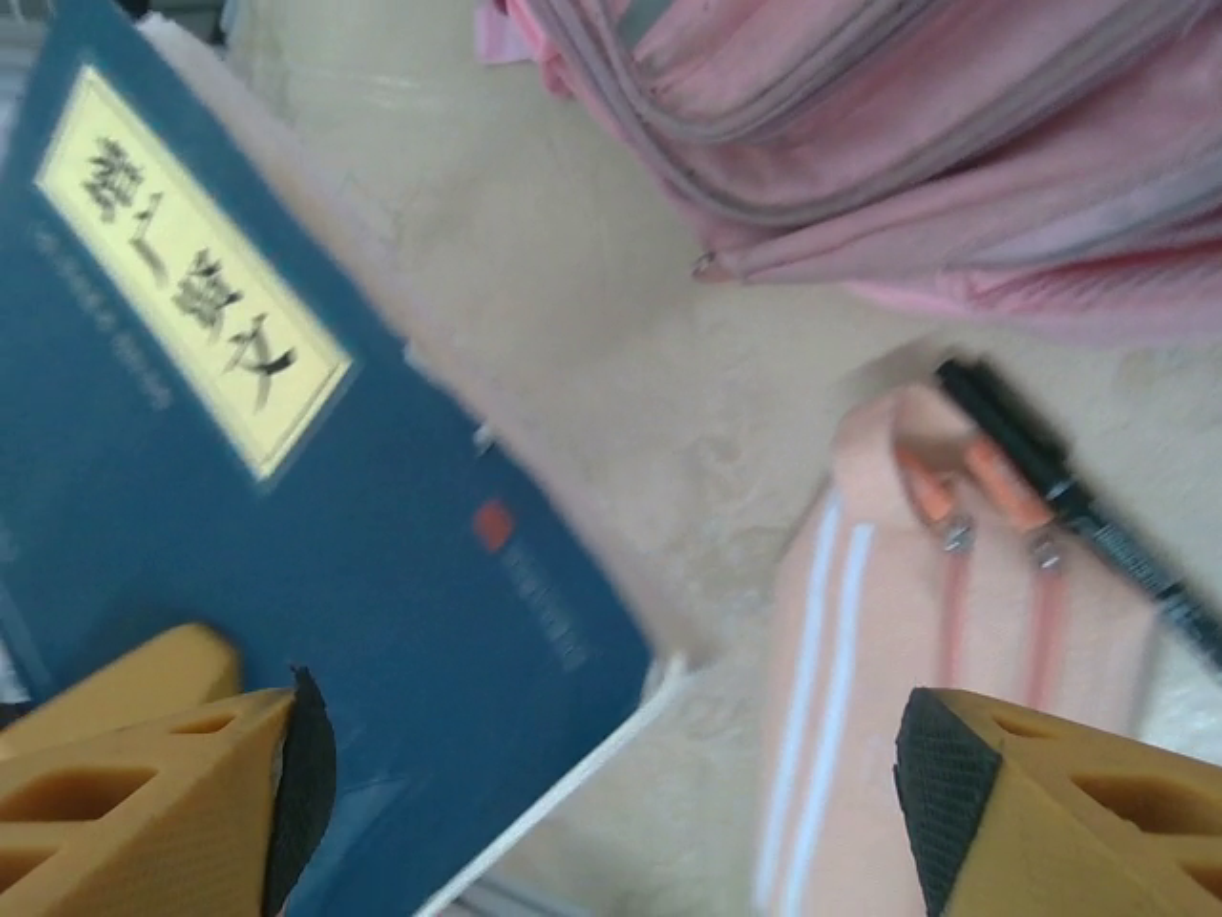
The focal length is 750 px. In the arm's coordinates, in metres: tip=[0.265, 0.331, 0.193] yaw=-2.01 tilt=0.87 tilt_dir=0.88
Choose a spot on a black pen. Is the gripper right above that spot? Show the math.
Black pen: at (1070, 516)
Going straight down, the gripper lands at: (696, 681)
Gap right in the image ≈ -0.004 m
Gap up in the image ≈ -0.016 m, after correcting for the viewing angle (in raw pixels, the point is above the landing spot)
Image right, in the arm's axes = (cos(yaw), sin(yaw)) = (cos(-2.01), sin(-2.01)) = (-0.425, -0.905)
Image up, in the arm's axes = (-sin(yaw), cos(yaw)) = (0.905, -0.425)
Move = gap right × image right + gap up × image up = -0.004 × (-0.425, -0.905) + (-0.016) × (0.905, -0.425) = (-0.013, 0.010) m
Target = tip + move = (0.265, 0.331) + (-0.013, 0.010) = (0.252, 0.341) m
Length of the move = √((-0.013)² + 0.010²) = 0.016 m
Lined up (within 0.02 m)? 0.016 < 0.02, so yes
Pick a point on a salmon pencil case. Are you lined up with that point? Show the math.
Salmon pencil case: at (917, 631)
Going straight down, the gripper lands at: (696, 681)
Gap right in the image ≈ -0.047 m, after correcting for the viewing angle (in raw pixels, the point is right of the landing spot)
Gap up in the image ≈ -0.072 m, after correcting for the viewing angle (in raw pixels, the point is above the landing spot)
Image right, in the arm's axes = (cos(yaw), sin(yaw)) = (cos(-2.01), sin(-2.01)) = (-0.425, -0.905)
Image up, in the arm's axes = (-sin(yaw), cos(yaw)) = (0.905, -0.425)
Move = gap right × image right + gap up × image up = -0.047 × (-0.425, -0.905) + (-0.072) × (0.905, -0.425) = (-0.045, 0.073) m
Target = tip + move = (0.265, 0.331) + (-0.045, 0.073) = (0.220, 0.404) m
Length of the move = √((-0.045)² + 0.073²) = 0.086 m
Lined up (within 0.02 m)? 0.086 ≥ 0.02, so no
